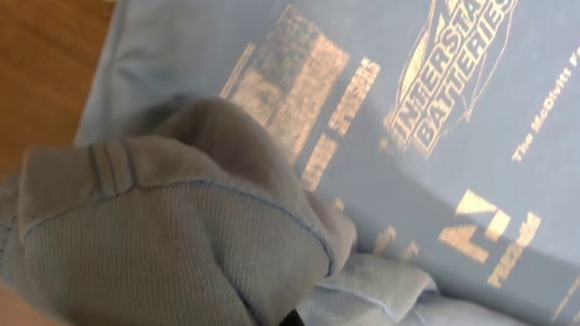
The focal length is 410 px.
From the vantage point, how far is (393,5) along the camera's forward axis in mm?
233

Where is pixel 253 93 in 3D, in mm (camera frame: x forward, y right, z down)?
(225, -21, -38)

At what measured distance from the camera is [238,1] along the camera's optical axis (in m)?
0.213

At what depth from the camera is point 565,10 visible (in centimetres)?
25.8

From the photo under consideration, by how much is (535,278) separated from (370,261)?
0.130 metres

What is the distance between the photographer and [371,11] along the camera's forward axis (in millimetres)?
231

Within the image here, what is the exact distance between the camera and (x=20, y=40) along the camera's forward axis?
192mm

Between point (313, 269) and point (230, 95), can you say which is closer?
point (313, 269)

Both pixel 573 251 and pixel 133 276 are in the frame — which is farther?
pixel 573 251

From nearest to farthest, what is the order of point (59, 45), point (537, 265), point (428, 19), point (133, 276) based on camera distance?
1. point (133, 276)
2. point (59, 45)
3. point (428, 19)
4. point (537, 265)

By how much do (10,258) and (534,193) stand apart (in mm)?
298

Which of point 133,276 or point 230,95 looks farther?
point 230,95

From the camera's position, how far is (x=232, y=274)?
0.090 meters

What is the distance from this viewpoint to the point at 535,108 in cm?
26.8

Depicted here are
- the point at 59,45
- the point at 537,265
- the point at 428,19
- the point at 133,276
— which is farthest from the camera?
the point at 537,265

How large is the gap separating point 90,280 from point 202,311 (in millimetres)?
26

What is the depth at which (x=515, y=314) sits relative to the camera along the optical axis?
30.0 centimetres

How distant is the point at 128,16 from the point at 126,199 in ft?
0.486

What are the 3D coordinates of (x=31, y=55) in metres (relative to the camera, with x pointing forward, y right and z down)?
(0.195, -0.131, -0.055)

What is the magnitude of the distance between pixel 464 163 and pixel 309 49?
0.124 m

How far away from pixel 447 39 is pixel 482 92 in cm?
4.1

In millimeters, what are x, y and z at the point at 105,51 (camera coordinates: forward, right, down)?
(202, -96, -58)

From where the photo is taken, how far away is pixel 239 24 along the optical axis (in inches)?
8.47
